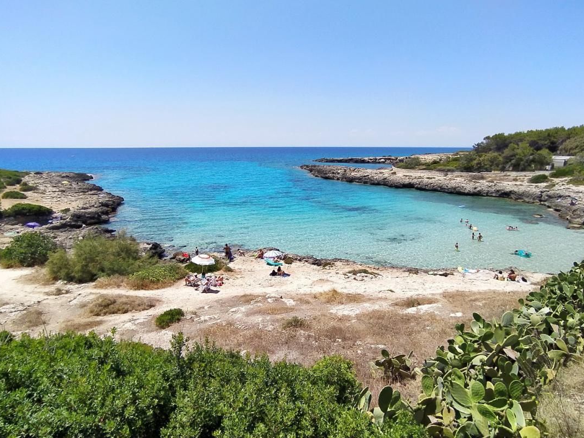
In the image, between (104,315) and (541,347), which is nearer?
(541,347)

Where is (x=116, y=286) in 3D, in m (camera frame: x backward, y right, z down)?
(-18.62, -10.05, 3.86)

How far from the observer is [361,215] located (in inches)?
1590

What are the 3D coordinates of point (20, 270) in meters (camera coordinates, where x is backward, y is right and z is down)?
(-20.31, -16.81, 3.22)

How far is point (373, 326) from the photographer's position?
11.9 meters

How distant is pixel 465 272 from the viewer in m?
21.4

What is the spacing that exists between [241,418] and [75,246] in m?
21.2

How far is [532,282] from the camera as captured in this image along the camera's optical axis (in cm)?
1905

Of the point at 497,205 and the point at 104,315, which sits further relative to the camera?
the point at 497,205

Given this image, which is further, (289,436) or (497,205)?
(497,205)

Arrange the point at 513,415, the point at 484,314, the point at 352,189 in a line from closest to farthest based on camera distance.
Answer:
the point at 513,415, the point at 484,314, the point at 352,189

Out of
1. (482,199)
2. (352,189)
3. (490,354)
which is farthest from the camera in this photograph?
(352,189)

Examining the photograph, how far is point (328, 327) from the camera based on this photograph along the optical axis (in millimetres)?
11714

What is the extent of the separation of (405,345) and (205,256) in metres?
14.6

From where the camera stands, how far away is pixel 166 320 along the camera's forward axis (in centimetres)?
1291

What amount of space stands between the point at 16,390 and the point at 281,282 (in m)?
15.6

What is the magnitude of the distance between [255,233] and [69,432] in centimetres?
2828

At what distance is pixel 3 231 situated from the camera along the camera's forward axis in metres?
29.5

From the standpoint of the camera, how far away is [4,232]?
29245 millimetres

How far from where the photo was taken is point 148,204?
47.6m

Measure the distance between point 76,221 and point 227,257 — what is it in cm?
2039

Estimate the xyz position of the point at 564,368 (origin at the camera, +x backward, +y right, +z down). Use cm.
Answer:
(-590, 517, 284)

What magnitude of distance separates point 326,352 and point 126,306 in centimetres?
1007
